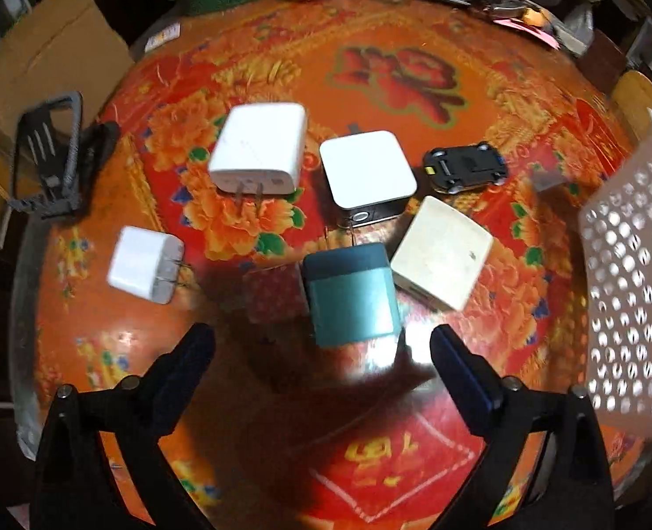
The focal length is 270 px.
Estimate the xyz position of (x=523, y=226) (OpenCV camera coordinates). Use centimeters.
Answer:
(14.9, -2.6, 16.4)

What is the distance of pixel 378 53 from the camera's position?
21.7cm

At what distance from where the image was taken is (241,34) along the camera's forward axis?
241 millimetres

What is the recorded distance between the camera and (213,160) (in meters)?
0.146

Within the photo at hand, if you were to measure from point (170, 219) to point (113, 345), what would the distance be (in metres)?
0.110

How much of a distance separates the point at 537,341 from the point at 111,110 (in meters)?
0.502

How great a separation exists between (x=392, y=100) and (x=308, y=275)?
0.173 metres

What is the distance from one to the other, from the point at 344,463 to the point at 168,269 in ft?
0.536

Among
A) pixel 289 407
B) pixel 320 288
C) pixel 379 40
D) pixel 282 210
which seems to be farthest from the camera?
pixel 379 40

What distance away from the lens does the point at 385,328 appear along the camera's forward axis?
0.392 ft

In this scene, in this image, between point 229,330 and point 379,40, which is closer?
point 229,330

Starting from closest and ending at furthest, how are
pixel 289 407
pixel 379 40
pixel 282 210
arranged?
pixel 289 407 → pixel 282 210 → pixel 379 40

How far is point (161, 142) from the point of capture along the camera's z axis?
0.653ft

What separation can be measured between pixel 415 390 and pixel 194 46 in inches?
17.57

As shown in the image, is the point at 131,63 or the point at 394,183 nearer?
the point at 394,183

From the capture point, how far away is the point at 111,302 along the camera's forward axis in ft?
0.538

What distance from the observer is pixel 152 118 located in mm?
210

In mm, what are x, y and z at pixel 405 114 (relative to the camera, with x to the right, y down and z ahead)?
(67, -123, 192)

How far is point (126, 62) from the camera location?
9.05 inches

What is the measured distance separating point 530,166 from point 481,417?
216 millimetres

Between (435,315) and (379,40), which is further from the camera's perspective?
(379,40)

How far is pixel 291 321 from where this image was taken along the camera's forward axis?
0.516ft

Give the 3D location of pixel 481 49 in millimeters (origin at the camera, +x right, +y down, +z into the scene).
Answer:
(204, -273, 222)
